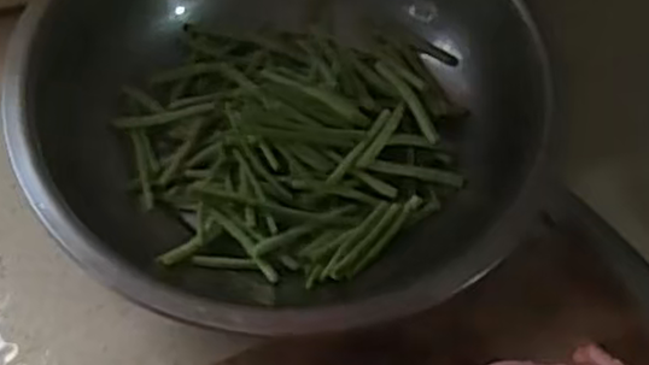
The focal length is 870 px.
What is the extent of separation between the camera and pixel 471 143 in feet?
1.748

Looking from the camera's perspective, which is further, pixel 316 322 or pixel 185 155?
pixel 185 155

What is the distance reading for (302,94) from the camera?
0.525 meters

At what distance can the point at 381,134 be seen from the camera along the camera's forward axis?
52.5 centimetres

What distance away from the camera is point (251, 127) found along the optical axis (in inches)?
20.16

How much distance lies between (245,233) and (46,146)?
12.0 centimetres

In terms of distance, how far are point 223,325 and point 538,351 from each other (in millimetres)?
165

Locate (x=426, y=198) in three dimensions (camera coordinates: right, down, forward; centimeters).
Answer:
(6.2, 0.9, 53.1)

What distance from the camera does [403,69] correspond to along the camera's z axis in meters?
0.556

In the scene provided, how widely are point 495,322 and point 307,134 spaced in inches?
6.02

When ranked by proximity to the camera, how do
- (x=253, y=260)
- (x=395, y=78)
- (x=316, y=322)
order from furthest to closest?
(x=395, y=78)
(x=253, y=260)
(x=316, y=322)

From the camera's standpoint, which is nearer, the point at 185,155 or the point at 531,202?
the point at 531,202

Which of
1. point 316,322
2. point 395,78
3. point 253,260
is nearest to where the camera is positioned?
point 316,322

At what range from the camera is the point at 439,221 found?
1.684 ft

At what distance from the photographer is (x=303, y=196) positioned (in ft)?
1.676

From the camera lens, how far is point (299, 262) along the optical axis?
50.3 centimetres

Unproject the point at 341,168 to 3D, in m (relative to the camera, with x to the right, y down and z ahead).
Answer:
(0.010, -0.009, 0.513)

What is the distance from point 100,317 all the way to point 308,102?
0.175m

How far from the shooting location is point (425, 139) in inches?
20.99

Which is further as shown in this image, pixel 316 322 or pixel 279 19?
pixel 279 19

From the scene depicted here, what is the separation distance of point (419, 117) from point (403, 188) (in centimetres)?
4.5

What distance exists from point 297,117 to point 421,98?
0.263ft

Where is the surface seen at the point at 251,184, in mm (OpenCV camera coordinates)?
(-43, 1, 510)
